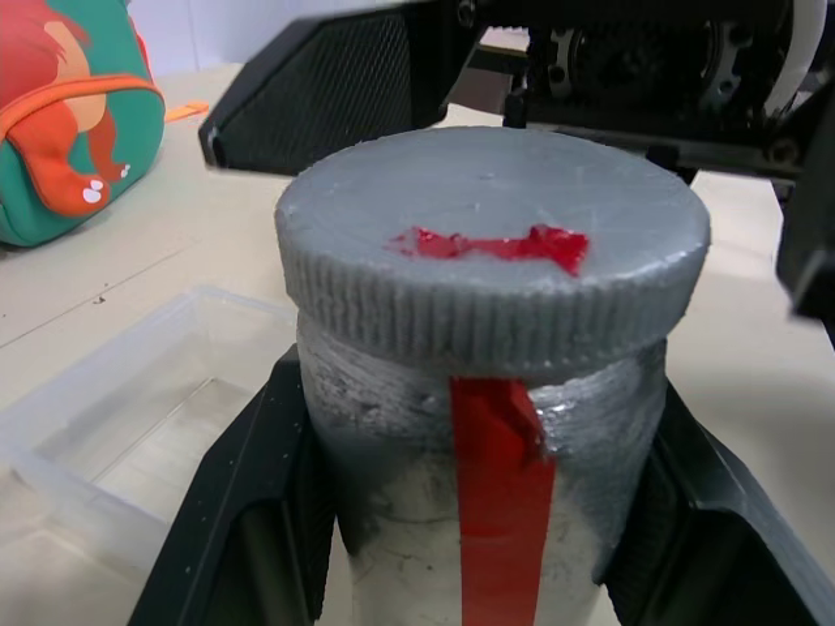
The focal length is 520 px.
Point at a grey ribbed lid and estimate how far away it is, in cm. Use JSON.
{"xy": [375, 176], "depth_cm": 6.4}
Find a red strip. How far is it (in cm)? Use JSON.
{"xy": [564, 247], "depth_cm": 5.3}
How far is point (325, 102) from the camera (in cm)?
9.1
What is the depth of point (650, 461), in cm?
6.3
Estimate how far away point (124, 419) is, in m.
0.22
